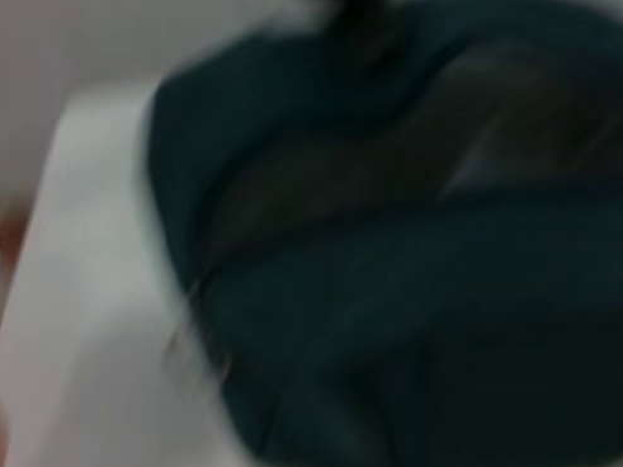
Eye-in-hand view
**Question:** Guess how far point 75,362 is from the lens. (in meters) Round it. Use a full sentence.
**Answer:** From the viewpoint of this photo, point 75,362 is 0.45 meters away.

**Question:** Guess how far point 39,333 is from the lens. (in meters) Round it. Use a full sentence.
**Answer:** From the viewpoint of this photo, point 39,333 is 0.47 meters away.

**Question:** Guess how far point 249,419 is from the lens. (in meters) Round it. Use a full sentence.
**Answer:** From the viewpoint of this photo, point 249,419 is 0.35 meters away.

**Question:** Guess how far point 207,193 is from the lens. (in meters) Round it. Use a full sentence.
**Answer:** From the viewpoint of this photo, point 207,193 is 0.30 meters away.

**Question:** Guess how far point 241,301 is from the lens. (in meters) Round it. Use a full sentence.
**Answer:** From the viewpoint of this photo, point 241,301 is 0.29 meters away.

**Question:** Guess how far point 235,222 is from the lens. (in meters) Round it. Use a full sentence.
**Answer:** From the viewpoint of this photo, point 235,222 is 0.31 meters away.

